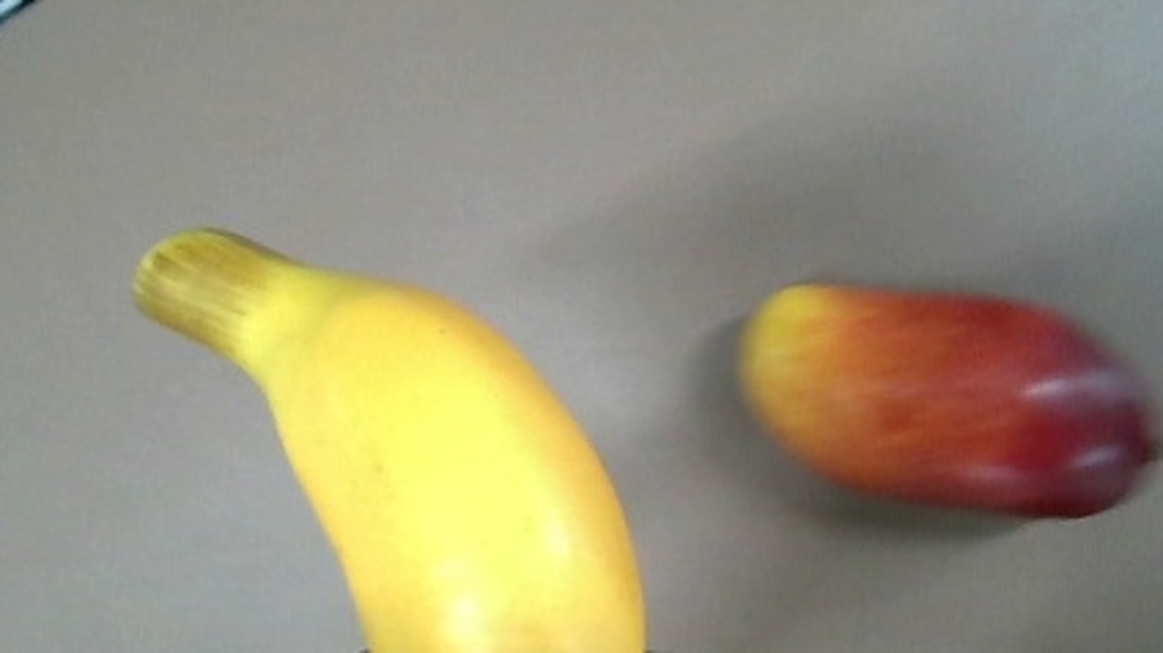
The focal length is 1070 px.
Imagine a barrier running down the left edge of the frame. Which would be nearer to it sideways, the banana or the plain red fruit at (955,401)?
the banana
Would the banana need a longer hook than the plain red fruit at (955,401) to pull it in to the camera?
no
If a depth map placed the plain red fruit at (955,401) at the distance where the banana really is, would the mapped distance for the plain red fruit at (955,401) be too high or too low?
too low
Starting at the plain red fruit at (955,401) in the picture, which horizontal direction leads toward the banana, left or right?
left
